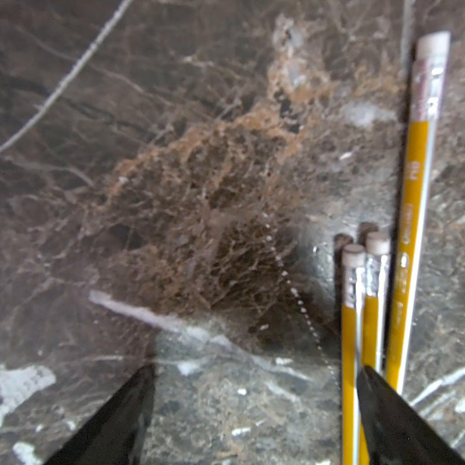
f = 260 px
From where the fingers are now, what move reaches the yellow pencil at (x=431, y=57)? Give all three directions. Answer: Right by 4.6 cm; up by 9.6 cm; forward by 1.8 cm
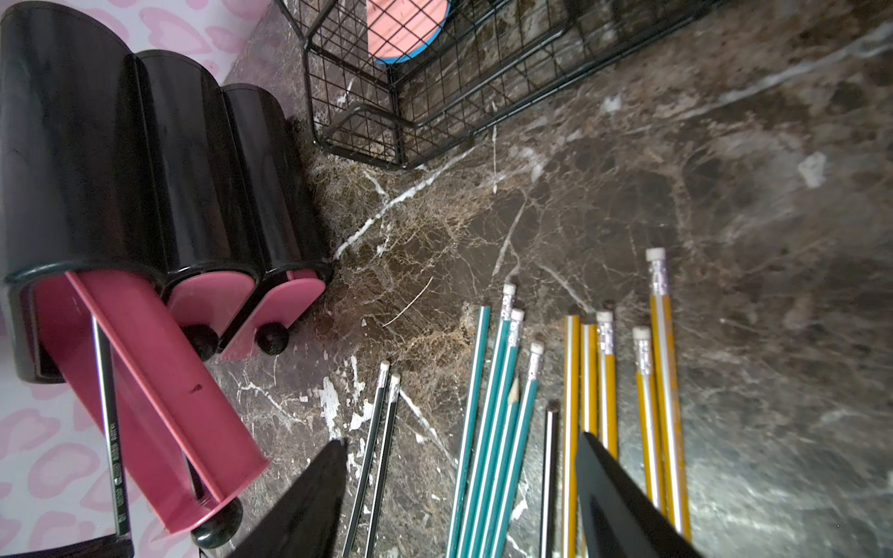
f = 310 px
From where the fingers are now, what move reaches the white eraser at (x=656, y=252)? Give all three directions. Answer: Right by 8.8 cm; up by 3.6 cm; forward by 6.7 cm
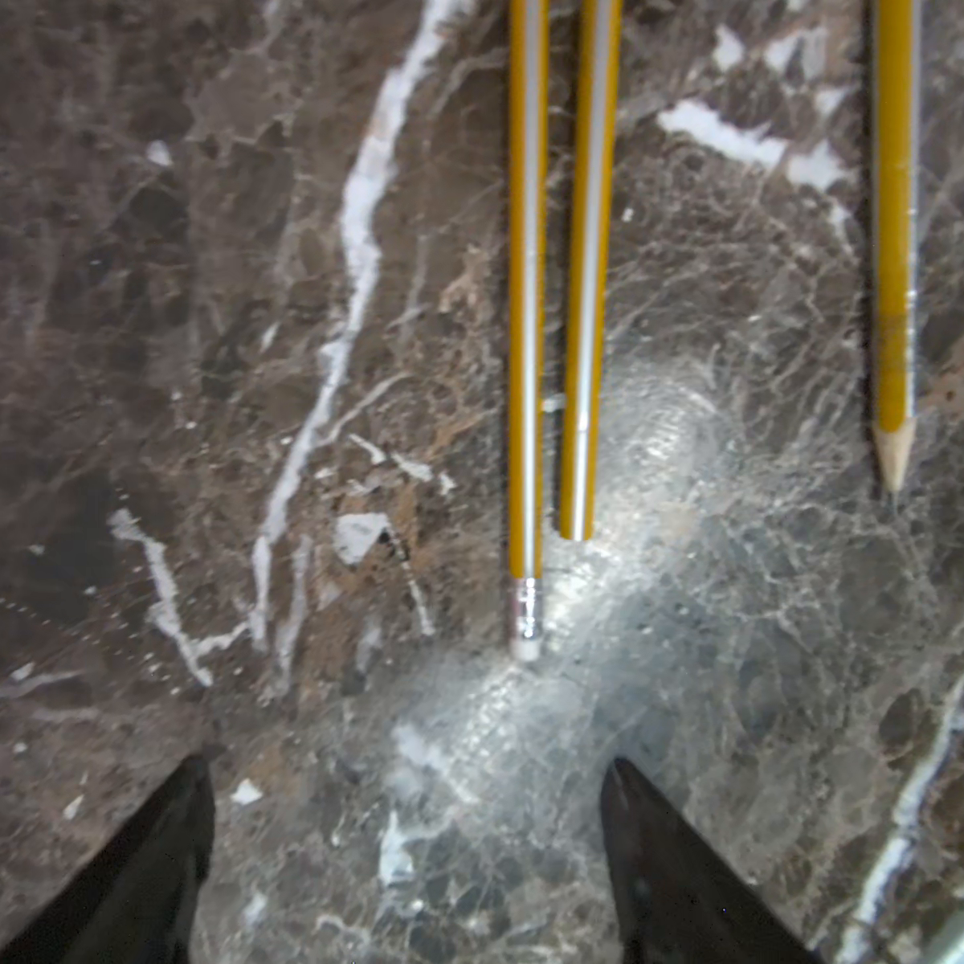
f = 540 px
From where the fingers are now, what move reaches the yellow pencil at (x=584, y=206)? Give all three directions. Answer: Right by 3.8 cm; up by 8.5 cm; forward by 6.3 cm
